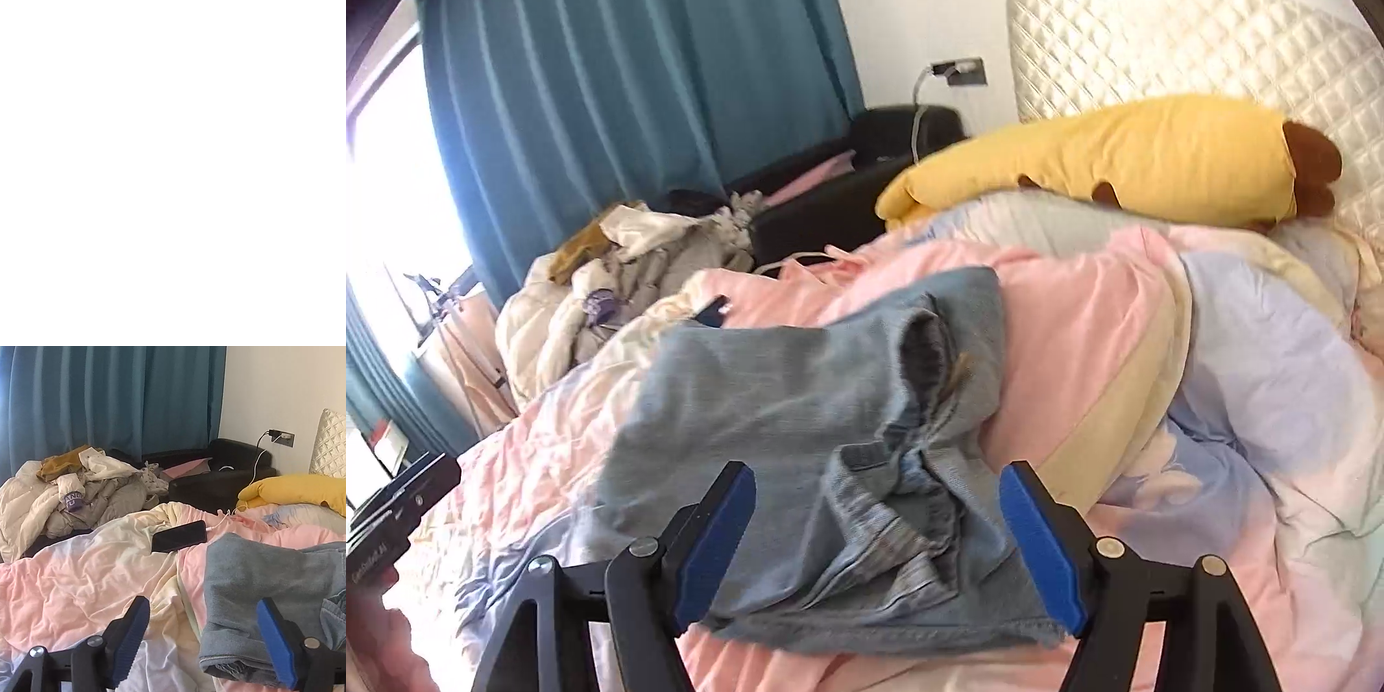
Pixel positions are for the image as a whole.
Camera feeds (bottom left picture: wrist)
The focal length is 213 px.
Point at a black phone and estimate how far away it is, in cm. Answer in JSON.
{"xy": [180, 537], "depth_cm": 54.1}
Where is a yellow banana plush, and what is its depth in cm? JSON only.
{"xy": [342, 506], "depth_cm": 63.8}
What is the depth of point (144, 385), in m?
1.10
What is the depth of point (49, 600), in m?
0.37
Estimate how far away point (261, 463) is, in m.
1.25
